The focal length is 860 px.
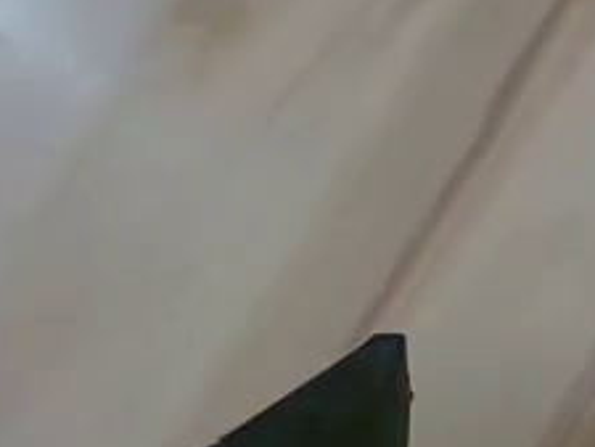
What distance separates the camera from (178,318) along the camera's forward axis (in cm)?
25.3

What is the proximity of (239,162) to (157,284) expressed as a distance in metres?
0.041

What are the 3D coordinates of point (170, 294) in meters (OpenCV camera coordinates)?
(-0.033, 0.020, 0.255)

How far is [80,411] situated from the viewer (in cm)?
25.5

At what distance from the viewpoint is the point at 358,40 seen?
25.8cm

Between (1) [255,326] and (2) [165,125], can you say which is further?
(2) [165,125]

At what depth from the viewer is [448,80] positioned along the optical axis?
24.5 centimetres

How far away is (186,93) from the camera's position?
273 millimetres

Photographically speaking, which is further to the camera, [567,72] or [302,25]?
[302,25]

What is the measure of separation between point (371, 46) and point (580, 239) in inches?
3.38

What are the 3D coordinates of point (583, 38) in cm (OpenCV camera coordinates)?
(8.1, -5.3, 23.4)

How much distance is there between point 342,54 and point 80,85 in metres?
0.083

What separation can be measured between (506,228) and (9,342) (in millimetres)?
145

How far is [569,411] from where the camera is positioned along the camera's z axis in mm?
208

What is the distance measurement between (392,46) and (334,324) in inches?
3.28

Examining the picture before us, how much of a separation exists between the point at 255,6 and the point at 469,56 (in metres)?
0.070

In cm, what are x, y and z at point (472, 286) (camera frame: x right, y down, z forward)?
(4.7, 1.7, 22.6)

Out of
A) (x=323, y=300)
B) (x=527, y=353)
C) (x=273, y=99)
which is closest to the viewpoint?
(x=527, y=353)

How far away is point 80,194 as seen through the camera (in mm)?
275

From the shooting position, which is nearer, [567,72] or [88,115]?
[567,72]

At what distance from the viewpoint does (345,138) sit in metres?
0.251

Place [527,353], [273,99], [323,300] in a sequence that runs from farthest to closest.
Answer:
[273,99] > [323,300] > [527,353]

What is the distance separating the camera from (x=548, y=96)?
0.233m
